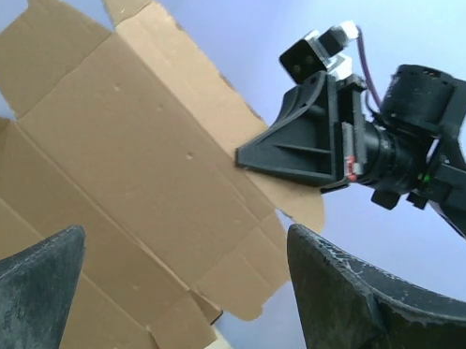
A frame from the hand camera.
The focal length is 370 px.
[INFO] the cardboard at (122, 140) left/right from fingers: left: 4.8cm
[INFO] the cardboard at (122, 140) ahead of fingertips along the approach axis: 10.3cm
